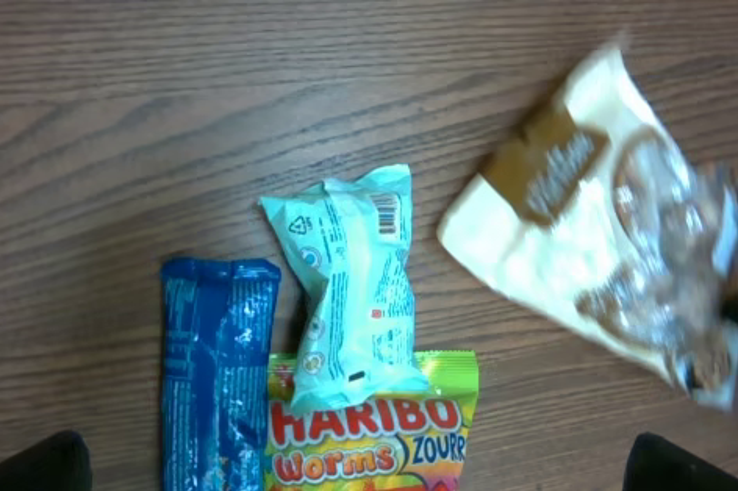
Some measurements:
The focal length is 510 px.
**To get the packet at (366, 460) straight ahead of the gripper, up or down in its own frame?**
down

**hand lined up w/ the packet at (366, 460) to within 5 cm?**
No.

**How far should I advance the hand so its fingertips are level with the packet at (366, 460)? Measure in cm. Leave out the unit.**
12.7

